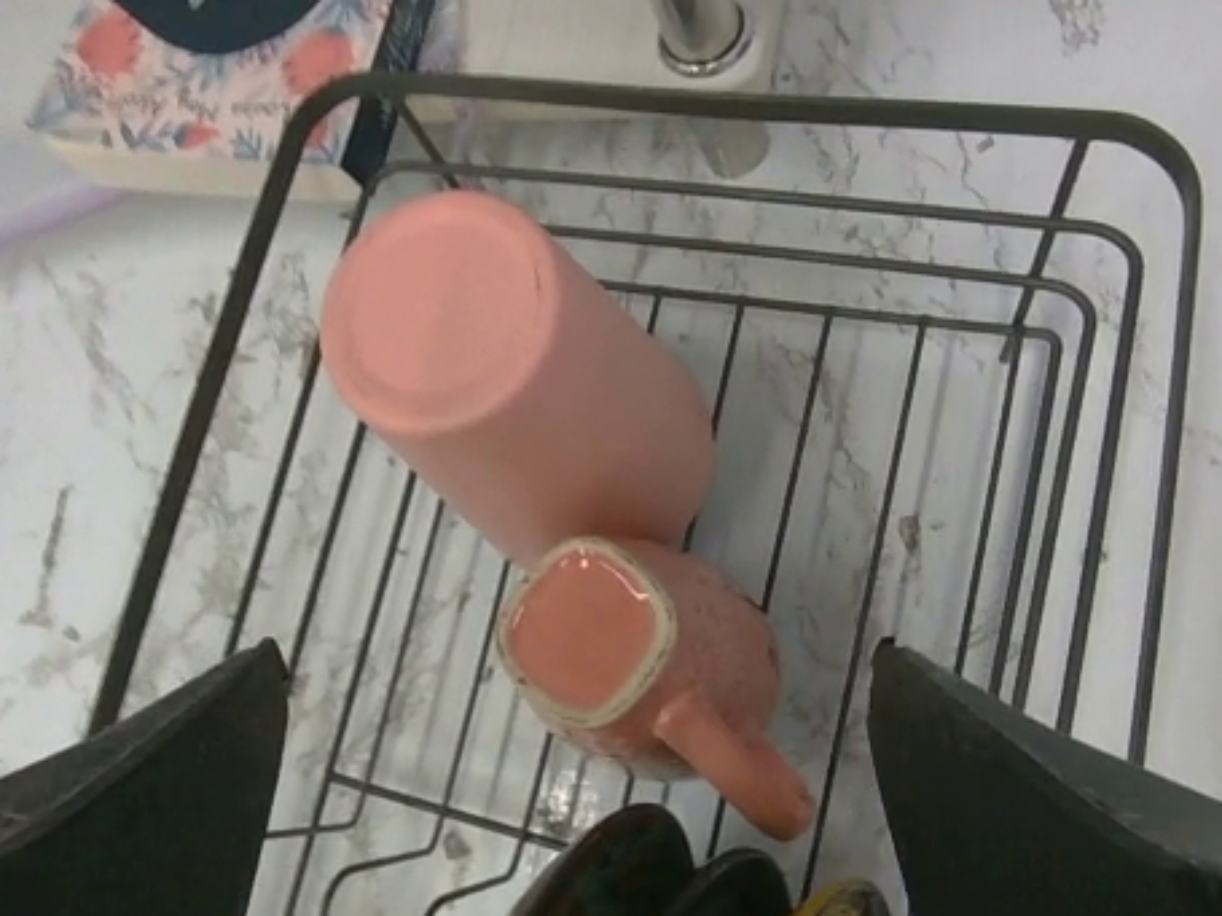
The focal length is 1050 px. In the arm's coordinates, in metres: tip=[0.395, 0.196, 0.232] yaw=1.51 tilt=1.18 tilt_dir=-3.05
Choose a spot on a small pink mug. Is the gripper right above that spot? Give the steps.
Small pink mug: at (632, 646)
Where the gripper would land: (740, 743)
Gap right in the image ≈ -0.020 m
Gap up in the image ≈ 0.022 m
Image right, in the arm's axes = (cos(yaw), sin(yaw)) = (cos(1.51), sin(1.51)) = (0.061, 0.998)
Image up, in the arm's axes = (-sin(yaw), cos(yaw)) = (-0.998, 0.061)
Move = gap right * image right + gap up * image up = -0.020 * (0.061, 0.998) + 0.022 * (-0.998, 0.061) = (-0.023, -0.019) m
New position = tip + move = (0.395, 0.196) + (-0.023, -0.019) = (0.372, 0.177) m
Length of the move = sqrt((-0.023)^2 + (-0.019)^2) = 0.030 m
Lined up (within 0.02 m)? 0.030 >= 0.02, so no
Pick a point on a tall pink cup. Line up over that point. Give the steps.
Tall pink cup: at (476, 350)
Where the gripper would land: (740, 743)
Gap right in the image ≈ -0.042 m
Gap up in the image ≈ 0.083 m
Image right, in the arm's axes = (cos(yaw), sin(yaw)) = (cos(1.51), sin(1.51)) = (0.061, 0.998)
Image up, in the arm's axes = (-sin(yaw), cos(yaw)) = (-0.998, 0.061)
Move = gap right * image right + gap up * image up = -0.042 * (0.061, 0.998) + 0.083 * (-0.998, 0.061) = (-0.085, -0.037) m
New position = tip + move = (0.395, 0.196) + (-0.085, -0.037) = (0.310, 0.159) m
Length of the move = sqrt((-0.085)^2 + (-0.037)^2) = 0.093 m
Lined up before moving (within 0.02 m)? 0.093 >= 0.02, so no
